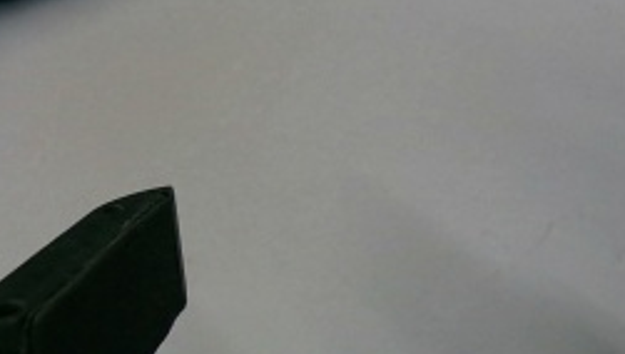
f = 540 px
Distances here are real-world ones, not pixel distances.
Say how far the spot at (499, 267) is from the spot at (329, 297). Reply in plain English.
Straight-line distance, the spot at (499, 267) to the spot at (329, 297): 4.7 cm.

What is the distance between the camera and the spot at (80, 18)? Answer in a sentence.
Relative to the camera, the spot at (80, 18) sits at a depth of 28.5 cm.

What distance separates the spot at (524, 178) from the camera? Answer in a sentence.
The estimated depth of the spot at (524, 178) from the camera is 15.0 cm.

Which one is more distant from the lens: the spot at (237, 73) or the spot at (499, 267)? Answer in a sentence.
Checking the spot at (237, 73) against the spot at (499, 267), the farther from the camera turns out to be the spot at (237, 73).

